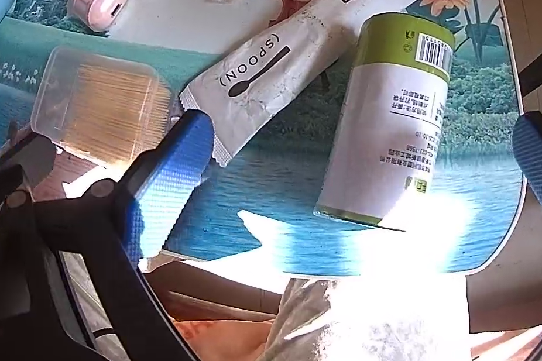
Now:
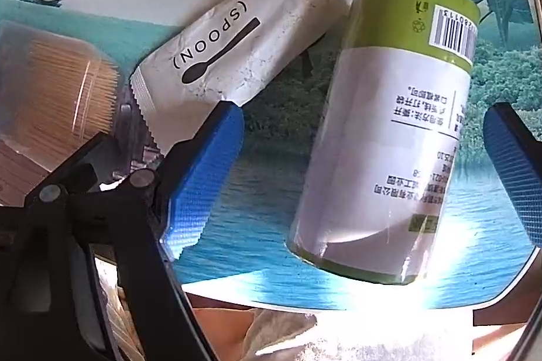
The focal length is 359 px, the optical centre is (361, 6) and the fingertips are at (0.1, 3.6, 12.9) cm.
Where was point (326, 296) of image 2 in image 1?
[343, 264]
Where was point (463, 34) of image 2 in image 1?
[440, 53]
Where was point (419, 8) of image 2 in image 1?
[408, 35]
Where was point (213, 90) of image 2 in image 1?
[255, 100]
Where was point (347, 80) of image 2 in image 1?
[358, 88]
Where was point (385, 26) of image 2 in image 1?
[383, 49]
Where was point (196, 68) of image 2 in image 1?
[239, 85]
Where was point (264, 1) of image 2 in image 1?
[292, 33]
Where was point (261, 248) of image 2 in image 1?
[291, 226]
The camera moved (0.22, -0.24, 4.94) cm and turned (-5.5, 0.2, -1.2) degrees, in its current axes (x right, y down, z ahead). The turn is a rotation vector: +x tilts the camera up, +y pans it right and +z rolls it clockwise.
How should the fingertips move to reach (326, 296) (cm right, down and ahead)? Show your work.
In image 1: (343, 264)
Lens distortion: too large to triangulate
Depth ≈ 11.1 cm
Right of the camera ≈ -1.5 cm
Down from the camera ≈ 11.9 cm
From the fingertips = (right, down, depth) - fingertips = (-1.5, 11.9, 11.1) - (0.1, 3.6, 12.9) = (-1.6, 8.3, -1.8) cm
Is that point where the fingertips would close? no
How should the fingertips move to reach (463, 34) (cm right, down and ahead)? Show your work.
In image 1: (440, 53)
Lens distortion: small
Without the rotation = (440, 53) rotated by (5.5, -0.2, 1.2) degrees = (437, 20)
Disparity in x = 437 - 463 = -26 px
Pixels from centre = 437 - 361 = 76 px
Depth = (focal length × move right - pixels from centre × move ahead) / disparity = (359 × 0.22 - 76 × 4.94) / (-26) = (78.98 - 375.44) / (-26) = -296.46 / (-26) = 11.4 cm
Right of the camera = (x - centre x) × depth / focal length = (463 - 361) × 11.4 / 359 = 3.2 cm
Down from the camera = (y - centre y) × depth / focal length = (34 - 6) × 11.4 / 359 = 0.9 cm
From the fingertips = (right, down, depth) - fingertips = (3.2, 0.9, 11.4) - (0.1, 3.6, 12.9) = (3.1, -2.7, -1.5) cm
Is that point where the fingertips would close? no
